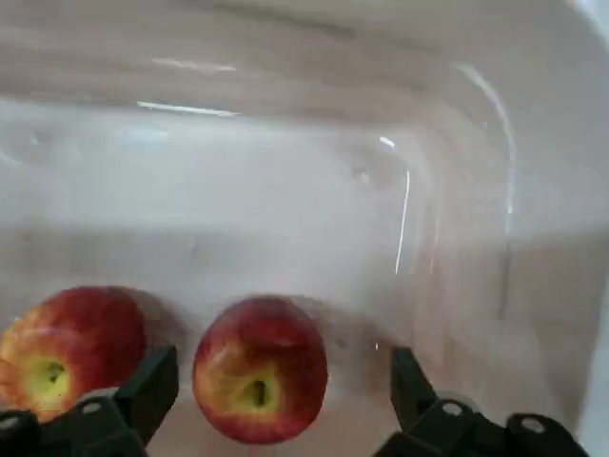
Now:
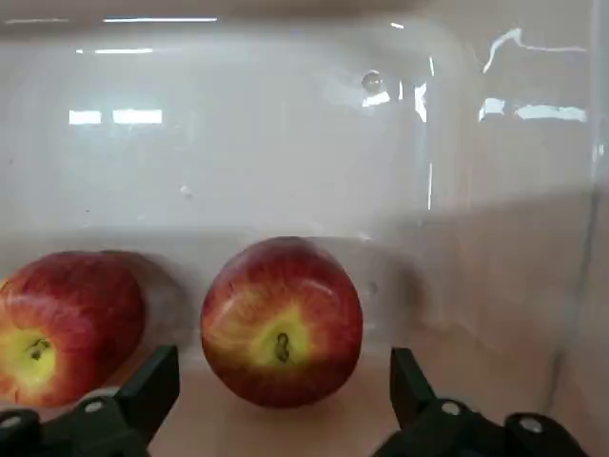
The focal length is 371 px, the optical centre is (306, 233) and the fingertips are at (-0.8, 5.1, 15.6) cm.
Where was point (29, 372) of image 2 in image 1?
[44, 393]
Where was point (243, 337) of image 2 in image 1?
[227, 382]
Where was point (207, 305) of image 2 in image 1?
[201, 352]
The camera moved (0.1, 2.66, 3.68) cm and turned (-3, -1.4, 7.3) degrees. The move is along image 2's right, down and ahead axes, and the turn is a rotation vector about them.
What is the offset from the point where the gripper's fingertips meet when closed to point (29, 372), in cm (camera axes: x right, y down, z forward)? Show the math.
Same point in image 1: (44, 393)
Lens distortion: small
With the camera's turn undone = (44, 393) rotated by (3, 1.4, -7.3) degrees = (83, 398)
Disparity in x = 83 − 29 = 54 px
Pixels from centre = 83 − 306 = -223 px
Depth = (focal length × move right − pixels from centre × move ahead) / disparity = (371 × 0.1 − (-223) × 3.68) / 54 = (37.1 − (-820.64)) / 54 = 857.74 / 54 = 15.9 cm
Right of the camera = (x − centre x) × depth / focal length = (29 − 306) × 15.9 / 371 = -11.9 cm
Down from the camera = (y − centre y) × depth / focal length = (372 − 233) × 15.9 / 371 = 6.0 cm
From the fingertips = (right, down, depth) − fingertips = (-11.9, 6.0, 15.9) − (-0.8, 5.1, 15.6) = (-11.1, 0.9, 0.3) cm
If I closed now, would that point be between the fingertips? no
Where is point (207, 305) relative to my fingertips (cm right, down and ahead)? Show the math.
Same point in image 1: (201, 352)
Lens distortion: small
With the camera's turn undone = (201, 352) rotated by (3, 1.4, -7.3) degrees = (227, 342)
Disparity in y = 342 − 305 = 37 px
Pixels from centre = 342 − 233 = 109 px
Depth = (focal length × move down − pixels from centre × move ahead) / disparity = (371 × 2.66 − 109 × 3.68) / 37 = (986.86 − 401.12) / 37 = 585.74 / 37 = 15.8 cm
Right of the camera = (x − centre x) × depth / focal length = (207 − 306) × 15.8 / 371 = -4.2 cm
Down from the camera = (y − centre y) × depth / focal length = (305 − 233) × 15.8 / 371 = 3.1 cm
From the fingertips = (right, down, depth) − fingertips = (-4.2, 3.1, 15.8) − (-0.8, 5.1, 15.6) = (-3.4, -2.0, 0.2) cm
If I closed now, would that point be between the fingertips? no
